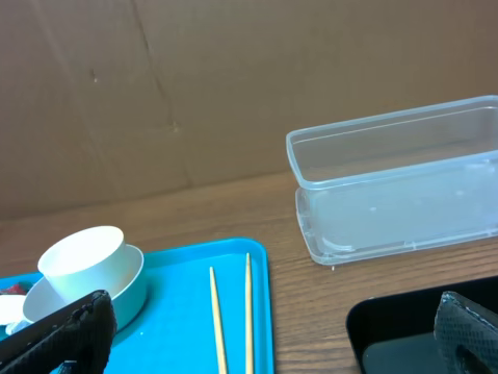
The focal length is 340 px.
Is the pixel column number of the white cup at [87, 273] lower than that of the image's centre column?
yes

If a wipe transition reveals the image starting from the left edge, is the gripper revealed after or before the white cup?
after

